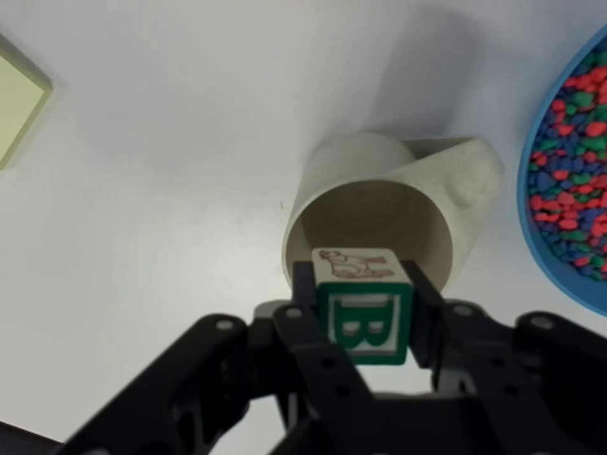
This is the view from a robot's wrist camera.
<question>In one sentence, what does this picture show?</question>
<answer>It shows a black gripper holding a lettered toy block above a pale mug, with a container of colourful bits nearby.</answer>
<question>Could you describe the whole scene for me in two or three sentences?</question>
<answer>A black gripper holds a green and cream letter block over the opening of a pale mug on a white surface. To the right is a blue round container filled with small red, green and blue pieces. Part of a pale yellow object shows at the left edge.</answer>
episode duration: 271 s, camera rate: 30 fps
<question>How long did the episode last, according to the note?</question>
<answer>The episode lasted 271 s.</answer>
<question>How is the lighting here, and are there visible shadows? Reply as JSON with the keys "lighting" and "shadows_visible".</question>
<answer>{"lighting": "soft and fairly bright", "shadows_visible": true}</answer>
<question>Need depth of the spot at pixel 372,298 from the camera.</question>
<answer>14.9cm, roughly.</answer>
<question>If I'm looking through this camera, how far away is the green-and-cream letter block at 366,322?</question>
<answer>15.0cm, roughly.</answer>
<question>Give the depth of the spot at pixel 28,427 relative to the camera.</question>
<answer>I'd say 42.2cm.</answer>
